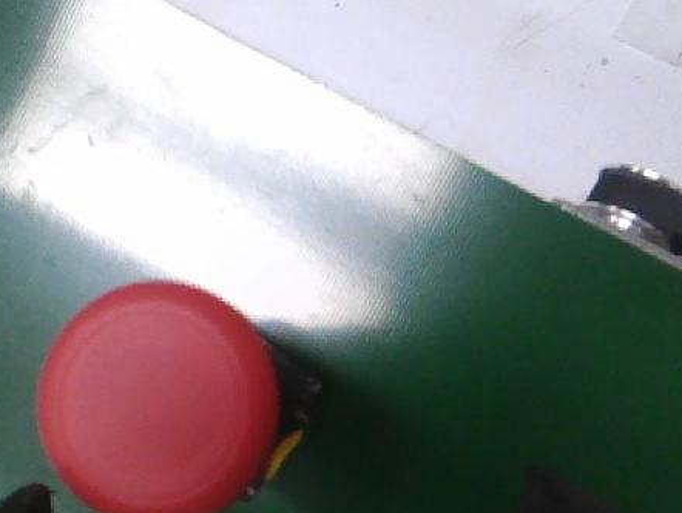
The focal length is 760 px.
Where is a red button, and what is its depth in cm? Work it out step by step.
Location: (159, 383)
Edge pixels: (39, 405), (278, 405)
Apparent size = 278 − 39 = 239 px
True size ≈ 3.6 cm
Distance = focal length × true size ÷ apparent size = 760 × 3.6 ÷ 239 = 11.4 cm
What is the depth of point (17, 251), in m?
0.198
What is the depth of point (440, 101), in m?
0.262
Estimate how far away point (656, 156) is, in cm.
25.5
